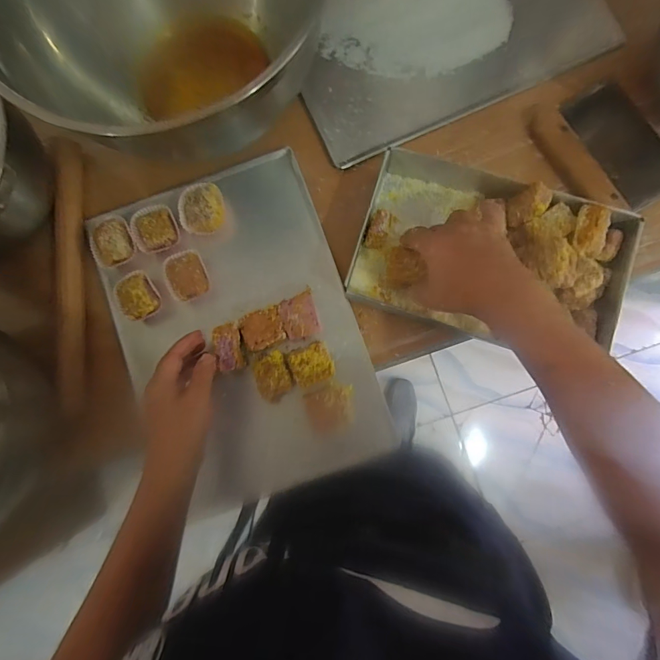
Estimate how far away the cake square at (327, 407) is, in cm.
41.7
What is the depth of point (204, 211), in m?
0.428
